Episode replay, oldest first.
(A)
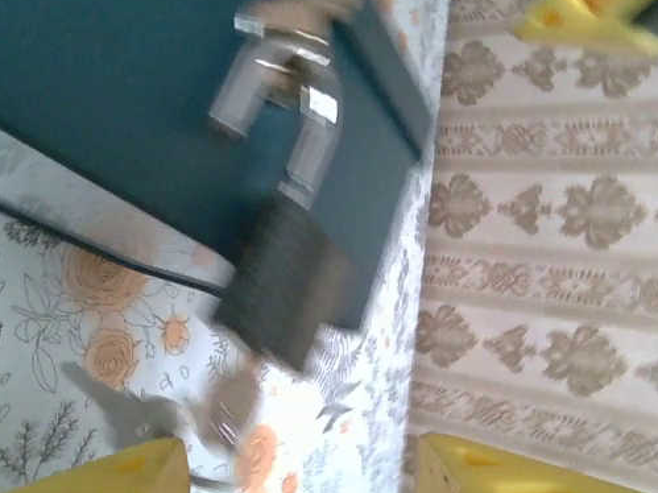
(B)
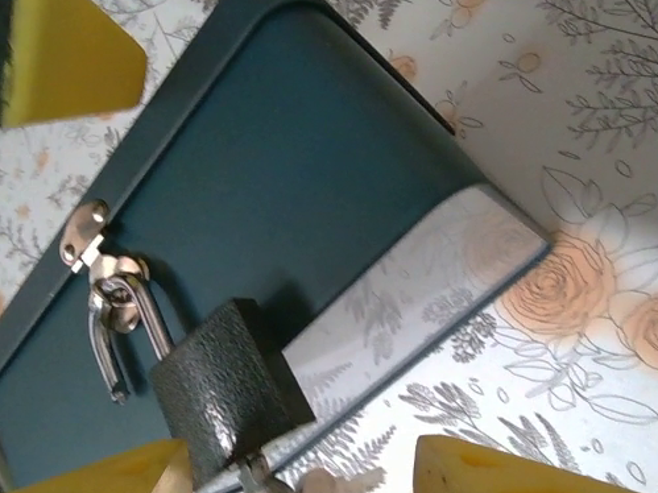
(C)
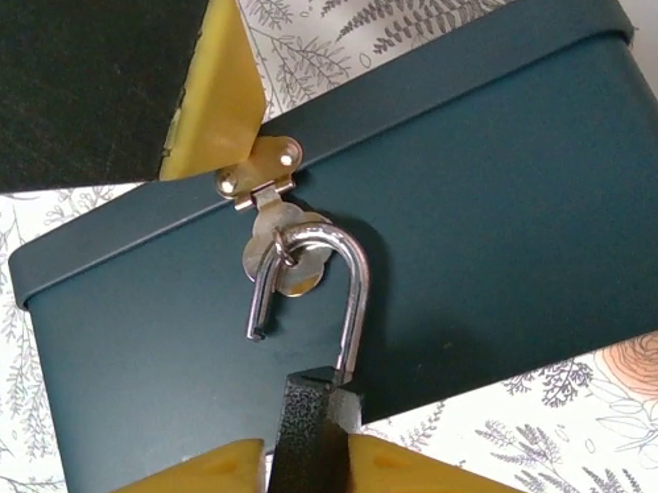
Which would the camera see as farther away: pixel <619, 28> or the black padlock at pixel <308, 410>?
Pixel <619, 28>.

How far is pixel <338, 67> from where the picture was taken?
Roughly 26.8 cm.

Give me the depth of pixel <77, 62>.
Roughly 7.4 cm.

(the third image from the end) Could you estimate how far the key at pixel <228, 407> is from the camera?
Roughly 29.6 cm.

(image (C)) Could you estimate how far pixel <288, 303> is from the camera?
Roughly 12.9 cm.

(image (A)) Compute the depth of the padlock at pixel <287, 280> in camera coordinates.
Roughly 10.0 cm.

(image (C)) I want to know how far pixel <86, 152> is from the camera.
Roughly 7.8 cm.

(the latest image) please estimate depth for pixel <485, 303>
Roughly 12.1 cm.

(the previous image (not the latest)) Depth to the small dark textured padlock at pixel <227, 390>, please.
Roughly 10.1 cm.

